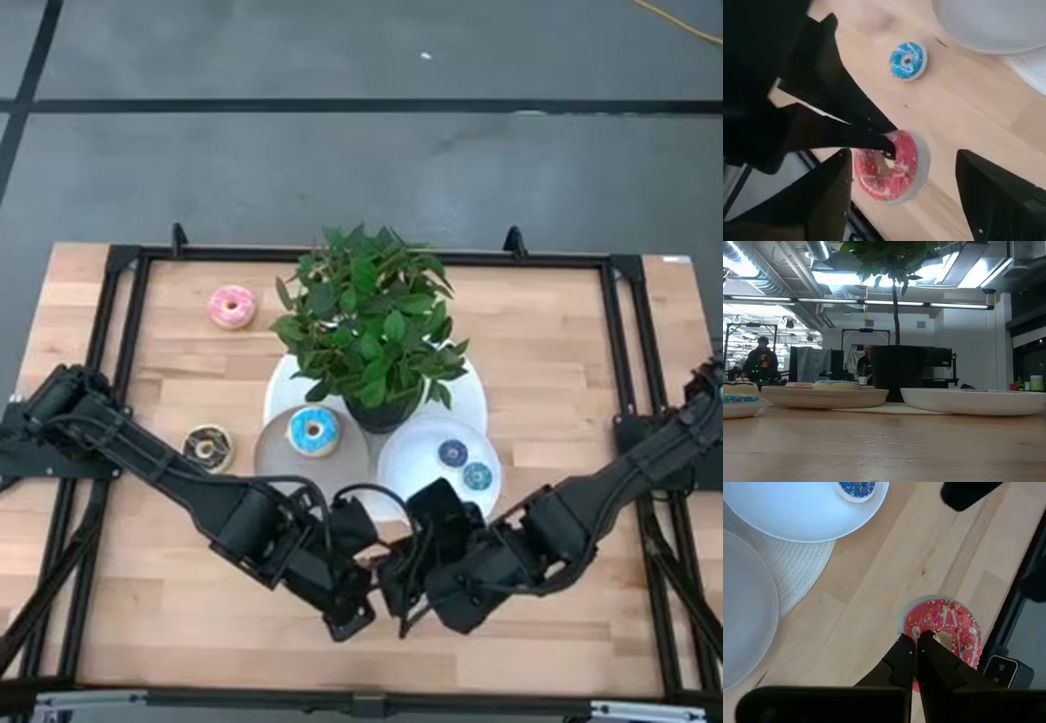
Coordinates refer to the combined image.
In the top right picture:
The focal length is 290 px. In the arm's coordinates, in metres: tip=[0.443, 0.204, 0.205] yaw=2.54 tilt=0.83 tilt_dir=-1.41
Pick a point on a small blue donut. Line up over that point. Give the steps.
Small blue donut: pixel (907, 58)
Spot straight below the gripper: (1024, 164)
Offset right in the image ≈ -0.117 m
Offset up in the image ≈ 0.130 m
Image right, in the arm's axes = (cos(yaw), sin(yaw)) = (cos(2.54), sin(2.54)) = (-0.824, 0.566)
Image up, in the arm's axes = (-sin(yaw), cos(yaw)) = (-0.566, -0.824)
Move = offset right × image right + offset up × image up = -0.117 × (-0.824, 0.566) + 0.130 × (-0.566, -0.824) = (0.023, -0.173) m
Goal = tip + move = (0.443, 0.204) + (0.023, -0.173) = (0.466, 0.031) m
Distance to move = √(0.023² + (-0.173)²) = 0.175 m
Lined up before the move (within 0.02 m)? 0.175 ≥ 0.02, so no
